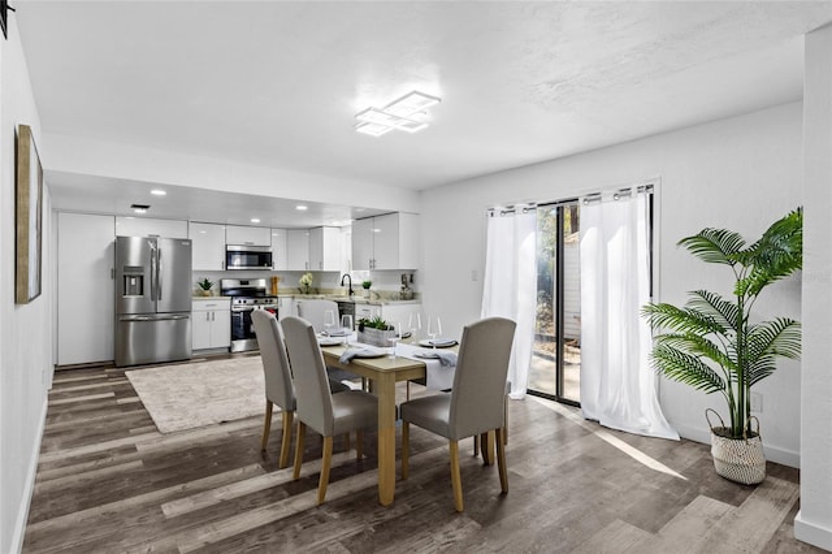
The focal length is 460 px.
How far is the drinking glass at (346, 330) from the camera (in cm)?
355.8
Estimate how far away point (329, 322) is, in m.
3.76
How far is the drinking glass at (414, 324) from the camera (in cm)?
357.7
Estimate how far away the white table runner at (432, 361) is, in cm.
283.6
